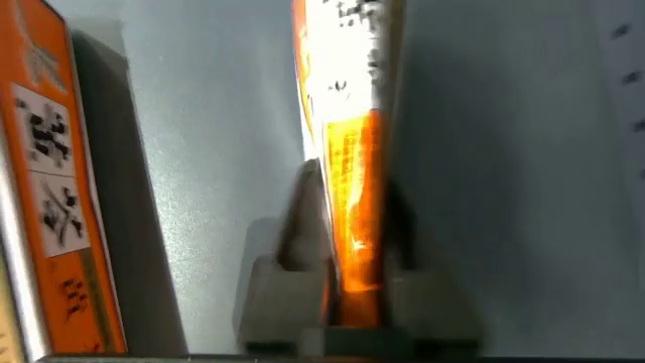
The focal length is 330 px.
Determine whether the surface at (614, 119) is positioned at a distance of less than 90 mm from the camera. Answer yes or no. no
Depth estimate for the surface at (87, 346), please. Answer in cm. approx. 10.0 cm
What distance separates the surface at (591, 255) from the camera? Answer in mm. approx. 191 mm
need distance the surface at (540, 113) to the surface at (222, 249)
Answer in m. approx. 0.199 m
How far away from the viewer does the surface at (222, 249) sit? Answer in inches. approx. 6.0 in
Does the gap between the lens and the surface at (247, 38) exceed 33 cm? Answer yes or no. no
